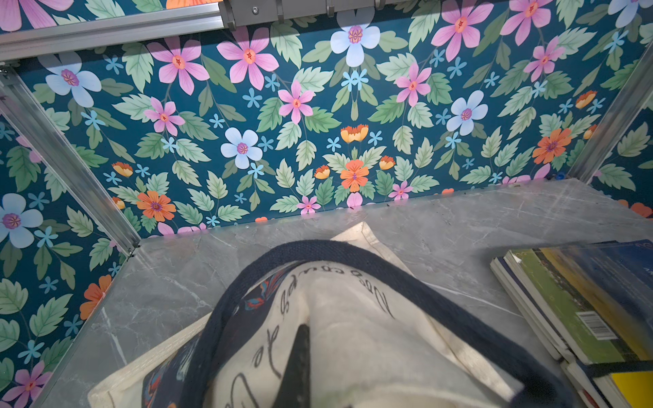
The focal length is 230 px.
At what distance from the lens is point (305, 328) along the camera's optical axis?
0.089 metres

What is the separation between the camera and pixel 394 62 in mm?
418

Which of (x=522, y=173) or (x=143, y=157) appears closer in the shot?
(x=143, y=157)

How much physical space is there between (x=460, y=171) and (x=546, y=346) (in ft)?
1.190

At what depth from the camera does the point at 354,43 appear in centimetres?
39.9

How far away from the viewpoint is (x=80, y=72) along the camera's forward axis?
386 mm

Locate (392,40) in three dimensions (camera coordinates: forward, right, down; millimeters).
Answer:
(398, 134, -270)

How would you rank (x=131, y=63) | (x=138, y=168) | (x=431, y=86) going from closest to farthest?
(x=131, y=63) → (x=431, y=86) → (x=138, y=168)

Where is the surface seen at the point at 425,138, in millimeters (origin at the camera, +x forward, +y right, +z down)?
(506, 245, -141)

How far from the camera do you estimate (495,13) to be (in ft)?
1.255

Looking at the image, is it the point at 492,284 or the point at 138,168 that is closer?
the point at 492,284

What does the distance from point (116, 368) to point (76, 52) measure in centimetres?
48.0

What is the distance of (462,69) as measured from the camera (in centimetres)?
43.0

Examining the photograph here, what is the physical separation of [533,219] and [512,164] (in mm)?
140

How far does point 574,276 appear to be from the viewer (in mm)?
319

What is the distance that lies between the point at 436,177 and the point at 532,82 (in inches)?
9.36

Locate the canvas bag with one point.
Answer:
[370, 336]

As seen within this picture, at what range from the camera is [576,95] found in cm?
47.1
